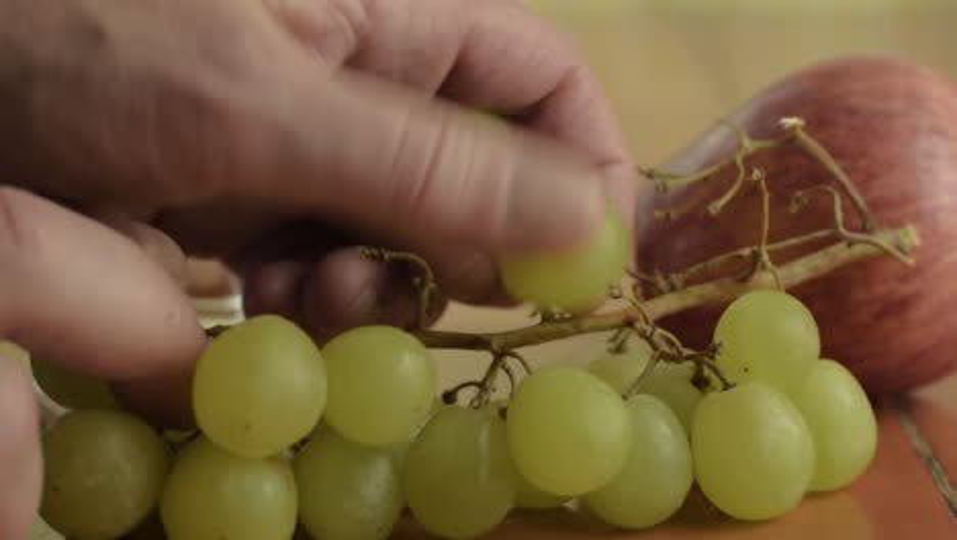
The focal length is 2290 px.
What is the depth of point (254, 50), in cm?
32.0
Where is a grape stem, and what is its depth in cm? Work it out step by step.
Pixel: (675, 299)
Opposite edges: (426, 344), (917, 242)
Apparent span = √((917 − 426)² + (344 − 242)²) = 501 px
Physical span ≈ 8.2 cm
Depth = focal length × physical span ÷ apparent span = 2290 × 8.2 ÷ 501 = 37.5 cm
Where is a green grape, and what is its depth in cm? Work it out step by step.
Pixel: (260, 387)
Opposite edges: (223, 446), (297, 328)
Apparent span = √((297 − 223)² + (446 − 328)²) = 139 px
Physical span ≈ 1.9 cm
Depth = focal length × physical span ÷ apparent span = 2290 × 1.9 ÷ 139 = 31.3 cm
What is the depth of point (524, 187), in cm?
30.3
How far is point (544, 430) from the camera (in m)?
0.33
